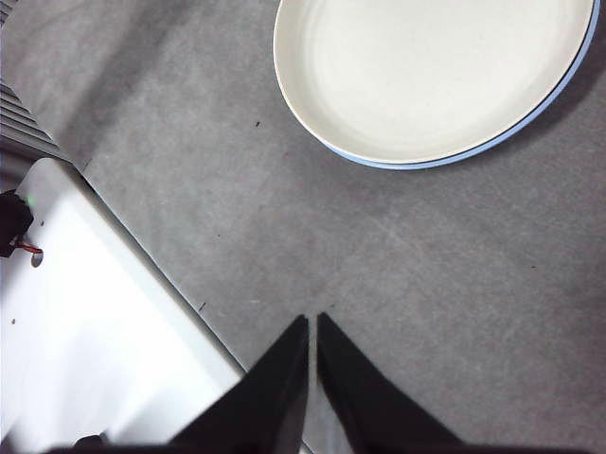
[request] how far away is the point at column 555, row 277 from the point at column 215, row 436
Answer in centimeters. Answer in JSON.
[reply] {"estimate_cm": 22.9}
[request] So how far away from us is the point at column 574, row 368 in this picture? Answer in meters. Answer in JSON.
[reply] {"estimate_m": 0.228}
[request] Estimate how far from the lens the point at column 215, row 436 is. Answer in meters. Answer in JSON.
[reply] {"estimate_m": 0.068}
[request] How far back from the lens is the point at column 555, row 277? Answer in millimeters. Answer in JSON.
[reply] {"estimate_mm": 240}
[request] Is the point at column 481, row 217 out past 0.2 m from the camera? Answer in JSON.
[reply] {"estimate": true}
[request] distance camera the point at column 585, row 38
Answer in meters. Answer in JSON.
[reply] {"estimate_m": 0.234}
